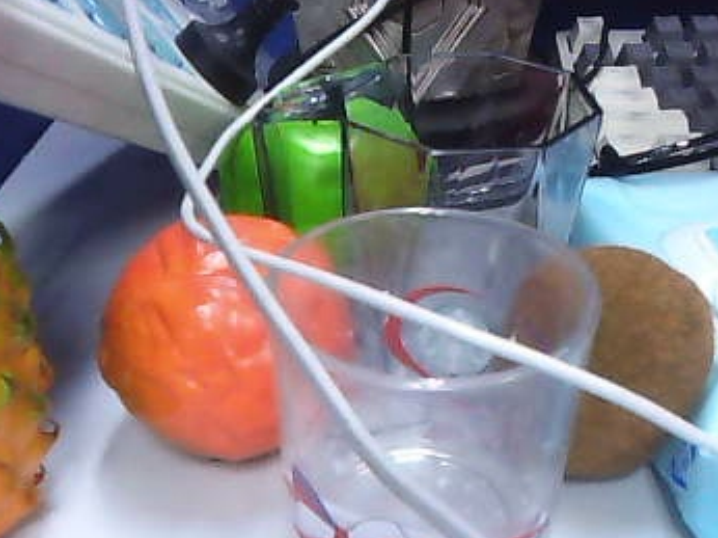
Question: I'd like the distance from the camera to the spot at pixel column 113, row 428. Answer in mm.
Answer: About 320 millimetres from the camera.

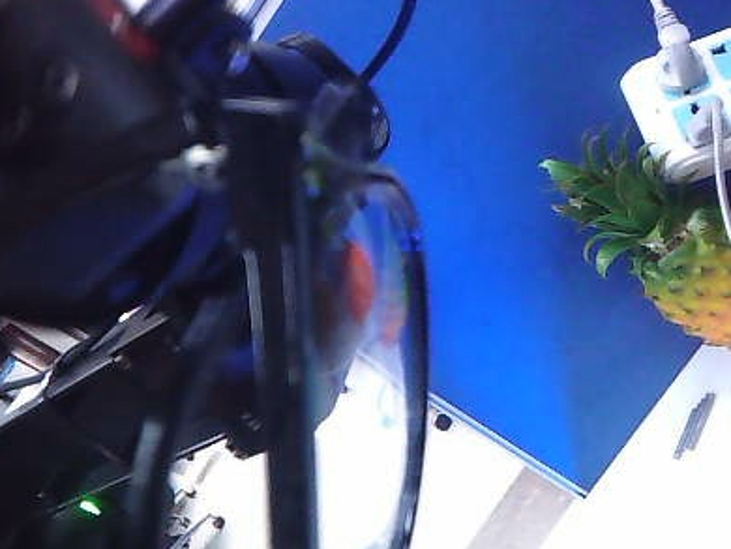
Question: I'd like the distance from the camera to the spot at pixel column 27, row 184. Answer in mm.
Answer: About 113 millimetres from the camera.

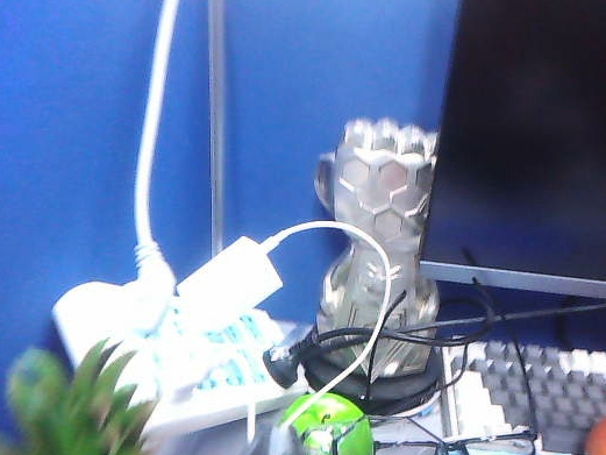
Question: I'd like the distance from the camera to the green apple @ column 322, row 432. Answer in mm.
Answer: About 406 millimetres from the camera.

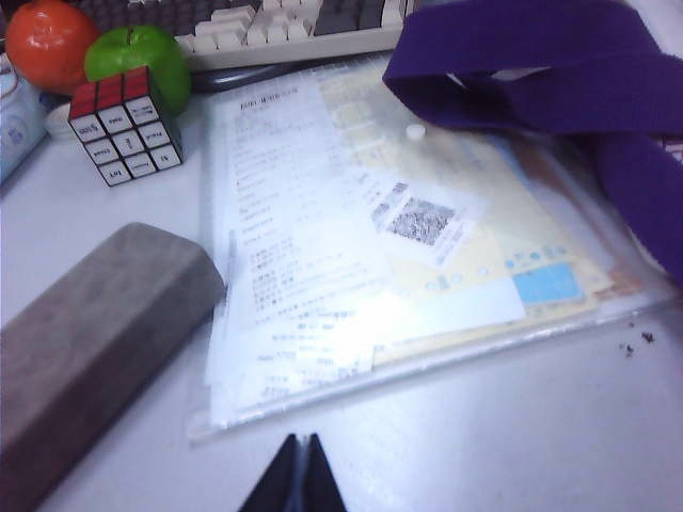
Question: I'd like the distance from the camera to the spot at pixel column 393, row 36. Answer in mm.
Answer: About 394 millimetres from the camera.

